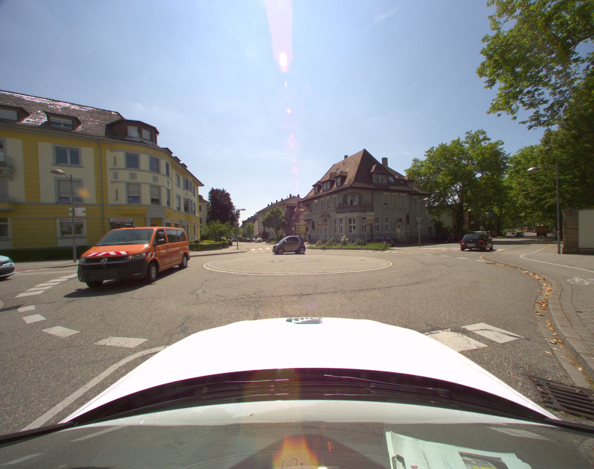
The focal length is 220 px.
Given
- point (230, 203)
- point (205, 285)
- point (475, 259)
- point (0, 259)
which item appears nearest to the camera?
point (205, 285)

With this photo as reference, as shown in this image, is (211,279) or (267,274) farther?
(267,274)

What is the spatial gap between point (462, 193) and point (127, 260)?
146 ft

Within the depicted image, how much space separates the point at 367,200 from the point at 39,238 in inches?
1398

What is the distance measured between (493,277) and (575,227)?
12.5m

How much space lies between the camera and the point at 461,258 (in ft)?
42.7

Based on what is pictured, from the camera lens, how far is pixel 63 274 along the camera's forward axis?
399 inches

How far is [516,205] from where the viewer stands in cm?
3845

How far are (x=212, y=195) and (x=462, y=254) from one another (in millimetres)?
50801

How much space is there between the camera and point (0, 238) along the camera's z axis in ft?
61.4

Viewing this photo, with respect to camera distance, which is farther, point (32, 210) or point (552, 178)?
point (32, 210)

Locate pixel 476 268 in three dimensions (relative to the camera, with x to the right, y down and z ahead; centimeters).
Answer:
(743, 146, 940)

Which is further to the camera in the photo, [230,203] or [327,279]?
[230,203]

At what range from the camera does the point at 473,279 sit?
7196 millimetres

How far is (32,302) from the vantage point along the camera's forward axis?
576 cm

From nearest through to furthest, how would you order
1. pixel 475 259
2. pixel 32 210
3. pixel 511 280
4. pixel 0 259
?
pixel 511 280 → pixel 0 259 → pixel 475 259 → pixel 32 210

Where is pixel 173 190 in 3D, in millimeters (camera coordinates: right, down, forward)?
(-16790, -5539, 29219)

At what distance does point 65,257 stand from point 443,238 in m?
45.8

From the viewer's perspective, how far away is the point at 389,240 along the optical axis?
27750 millimetres

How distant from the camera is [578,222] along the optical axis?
44.6 feet

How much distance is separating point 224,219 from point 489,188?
54.5m

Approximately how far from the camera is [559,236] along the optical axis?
1413cm

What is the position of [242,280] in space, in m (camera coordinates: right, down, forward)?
(-1.88, 1.50, 7.14)
